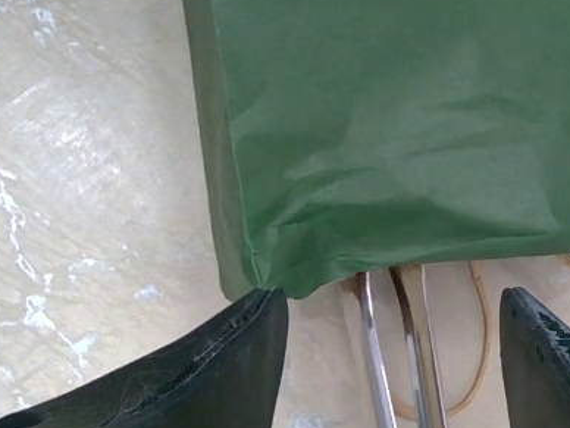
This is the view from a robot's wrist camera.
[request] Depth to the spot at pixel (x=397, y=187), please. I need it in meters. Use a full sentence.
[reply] The range from the camera to the spot at pixel (x=397, y=187) is 0.241 metres.
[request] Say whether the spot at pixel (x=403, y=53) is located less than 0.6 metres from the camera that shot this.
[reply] Yes
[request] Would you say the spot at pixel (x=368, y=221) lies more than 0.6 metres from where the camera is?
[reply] No
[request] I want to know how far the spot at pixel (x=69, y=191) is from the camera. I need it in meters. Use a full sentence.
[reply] The spot at pixel (x=69, y=191) sits 0.328 metres from the camera.
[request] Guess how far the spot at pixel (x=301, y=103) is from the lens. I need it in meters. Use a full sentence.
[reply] Seen from the camera, the spot at pixel (x=301, y=103) lies at a depth of 0.236 metres.
